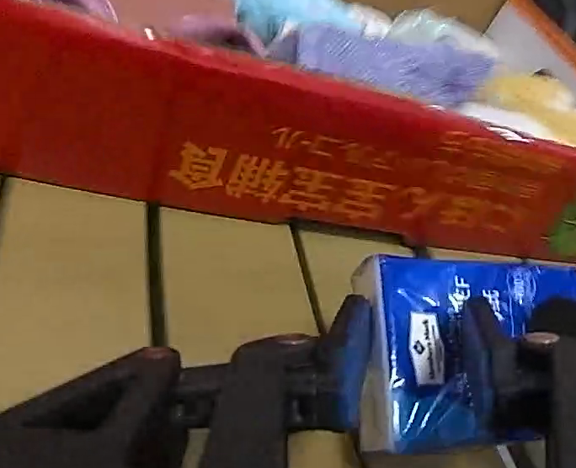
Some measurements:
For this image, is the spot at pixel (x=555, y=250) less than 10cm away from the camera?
No.
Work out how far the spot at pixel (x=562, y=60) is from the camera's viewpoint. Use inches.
Roughly 14.3in from the viewpoint.
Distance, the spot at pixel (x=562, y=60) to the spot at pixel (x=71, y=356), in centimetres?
Looks like 33.7cm.
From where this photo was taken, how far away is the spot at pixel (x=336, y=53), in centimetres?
It's 25.7cm away.
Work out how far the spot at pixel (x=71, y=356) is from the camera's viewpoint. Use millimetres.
Roughly 179mm from the viewpoint.
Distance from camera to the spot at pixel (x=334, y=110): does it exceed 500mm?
No.
